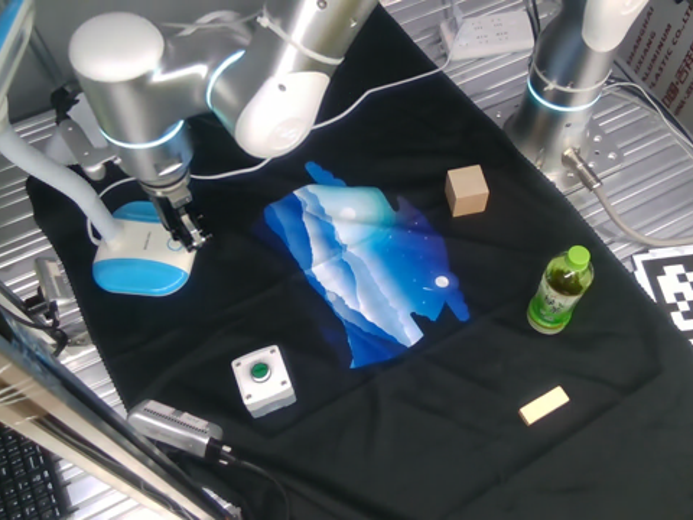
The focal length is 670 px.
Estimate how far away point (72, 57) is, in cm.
66.9
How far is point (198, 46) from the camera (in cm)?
71.9
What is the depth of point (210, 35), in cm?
73.2
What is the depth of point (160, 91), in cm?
72.4
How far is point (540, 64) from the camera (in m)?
1.05
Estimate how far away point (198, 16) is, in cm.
74.6
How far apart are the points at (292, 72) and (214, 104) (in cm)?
11.0
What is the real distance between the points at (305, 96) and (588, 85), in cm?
52.5
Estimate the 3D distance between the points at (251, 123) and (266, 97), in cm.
3.2
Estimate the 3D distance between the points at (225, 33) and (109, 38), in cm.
12.9
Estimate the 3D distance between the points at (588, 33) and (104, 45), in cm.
63.9
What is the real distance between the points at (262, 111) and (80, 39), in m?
0.19
